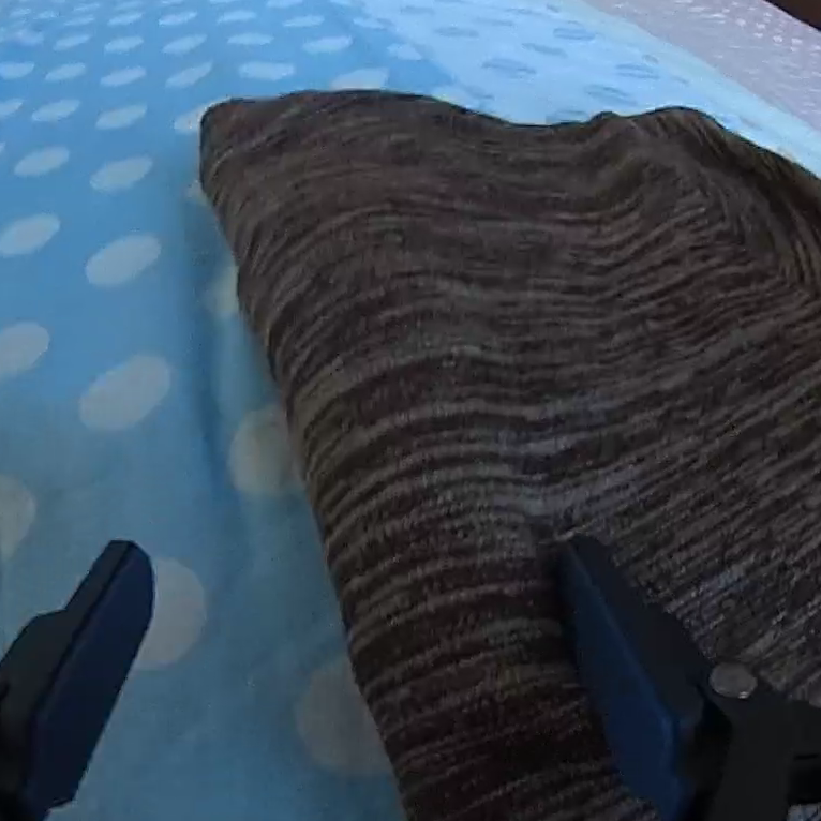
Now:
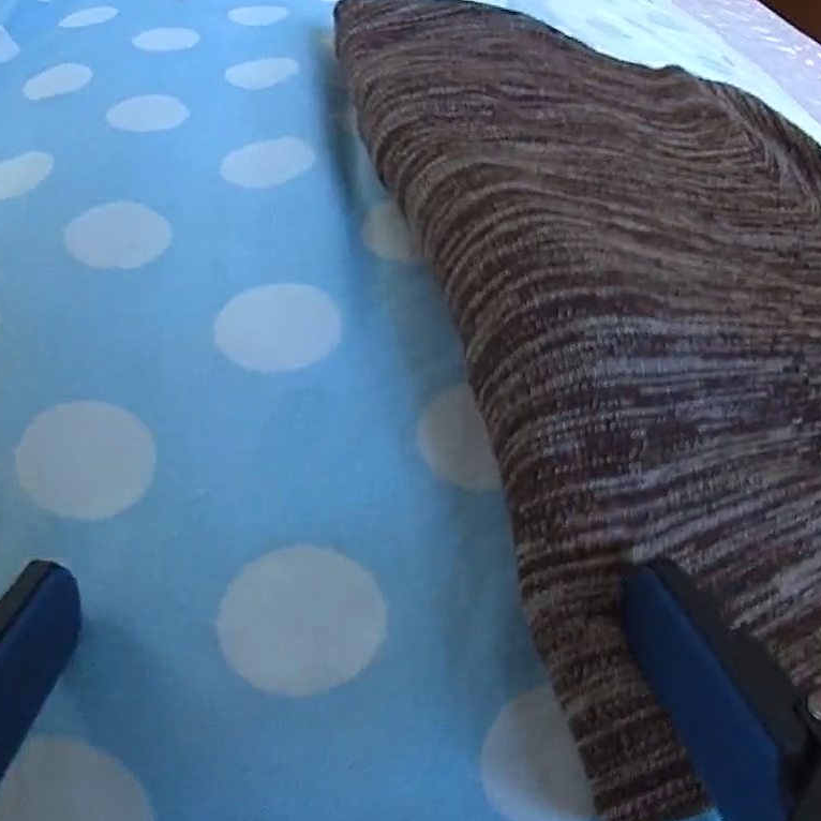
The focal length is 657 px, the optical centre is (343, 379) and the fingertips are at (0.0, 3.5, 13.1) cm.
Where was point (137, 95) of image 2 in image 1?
[3, 328]
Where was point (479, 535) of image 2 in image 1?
out of view
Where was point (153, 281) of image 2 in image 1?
[25, 570]
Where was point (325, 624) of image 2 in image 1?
out of view
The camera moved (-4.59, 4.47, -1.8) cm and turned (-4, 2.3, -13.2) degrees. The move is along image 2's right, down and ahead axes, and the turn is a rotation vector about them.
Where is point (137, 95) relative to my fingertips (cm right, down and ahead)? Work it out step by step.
Same point in image 1: (3, 328)
Lens distortion: too large to triangulate
Estimated depth ≈ 23.0 cm
Right of the camera ≈ -8.0 cm
Down from the camera ≈ -11.1 cm
Offset = (right, down, depth) - fingertips = (-8.0, -11.1, 23.0) - (0.0, 3.5, 13.1) = (-8.0, -14.6, 9.9) cm
Between the fingers? no
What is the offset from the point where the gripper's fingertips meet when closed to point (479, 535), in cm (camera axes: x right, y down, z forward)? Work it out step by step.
Same point in image 1: out of view, so can't triangulate
Estimated depth ≈ 13.0 cm
Right of the camera ≈ 2.8 cm
Down from the camera ≈ 3.2 cm
Offset = (right, down, depth) - fingertips = (2.8, 3.2, 13.0) - (0.0, 3.5, 13.1) = (2.8, -0.3, -0.1) cm
Between the fingers? maybe
